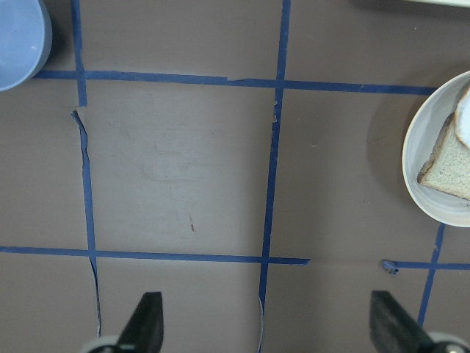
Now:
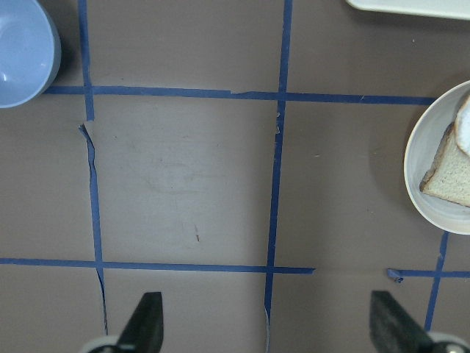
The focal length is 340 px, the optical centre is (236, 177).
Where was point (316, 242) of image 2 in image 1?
[312, 233]
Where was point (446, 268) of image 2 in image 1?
[442, 260]
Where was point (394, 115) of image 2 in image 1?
[394, 104]
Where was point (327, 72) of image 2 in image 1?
[327, 59]
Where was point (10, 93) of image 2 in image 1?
[0, 76]
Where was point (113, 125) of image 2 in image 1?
[106, 111]
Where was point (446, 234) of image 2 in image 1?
[442, 226]
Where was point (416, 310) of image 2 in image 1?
[410, 302]
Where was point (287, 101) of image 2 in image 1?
[285, 89]
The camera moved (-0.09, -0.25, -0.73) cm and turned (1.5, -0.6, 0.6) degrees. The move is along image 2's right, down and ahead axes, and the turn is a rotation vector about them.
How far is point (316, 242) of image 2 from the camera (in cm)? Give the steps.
In image 1: (312, 233)
Lens distortion: small
Without the rotation = (312, 233) rotated by (-1.5, 0.6, -0.6) degrees = (317, 242)
Shift in x = 317 − 316 = 1 px, too small to triangulate
Depth ≈ 47.3 cm
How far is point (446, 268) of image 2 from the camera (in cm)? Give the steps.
In image 1: (442, 260)
Lens distortion: small
Without the rotation = (442, 260) rotated by (-1.5, 0.6, -0.6) degrees = (449, 268)
Shift in x = 449 − 446 = 3 px, too small to triangulate
Depth ≈ 48.4 cm
